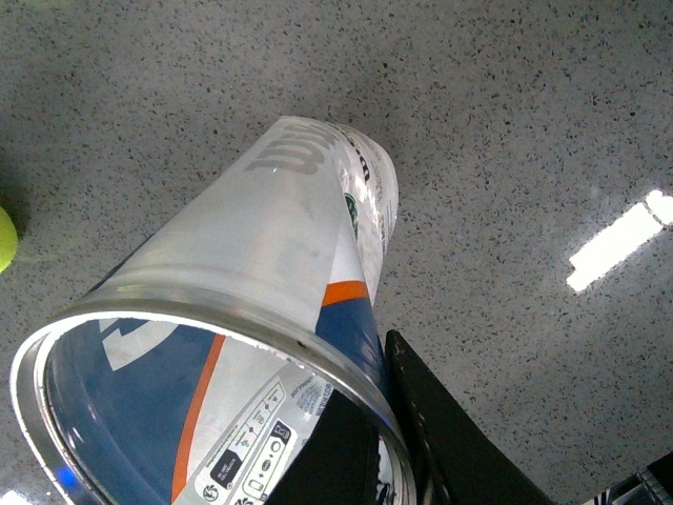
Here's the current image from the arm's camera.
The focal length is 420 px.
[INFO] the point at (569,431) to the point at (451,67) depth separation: 5.1 centimetres
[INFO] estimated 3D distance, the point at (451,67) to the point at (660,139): 12.5 centimetres
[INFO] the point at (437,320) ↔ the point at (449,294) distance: 2.0 centimetres
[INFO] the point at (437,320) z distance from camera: 28.1 centimetres
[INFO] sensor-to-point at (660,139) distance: 23.6 centimetres
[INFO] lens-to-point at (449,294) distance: 27.5 centimetres
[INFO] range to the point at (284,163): 11.8 centimetres
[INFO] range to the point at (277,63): 25.0 centimetres
